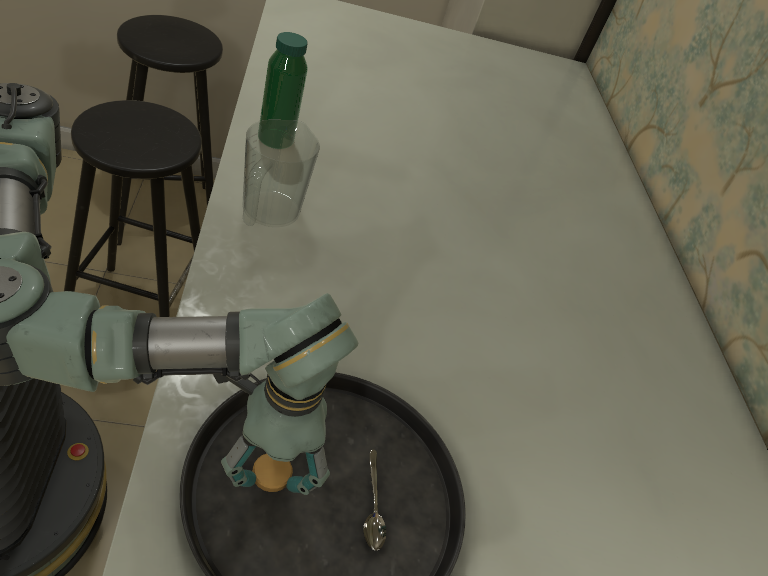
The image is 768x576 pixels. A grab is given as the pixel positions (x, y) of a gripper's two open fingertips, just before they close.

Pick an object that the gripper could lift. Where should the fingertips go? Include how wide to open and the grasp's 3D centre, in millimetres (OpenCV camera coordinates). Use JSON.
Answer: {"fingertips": [[269, 52], [310, 61]], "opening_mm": 74, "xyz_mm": [-170, -415, 1214]}

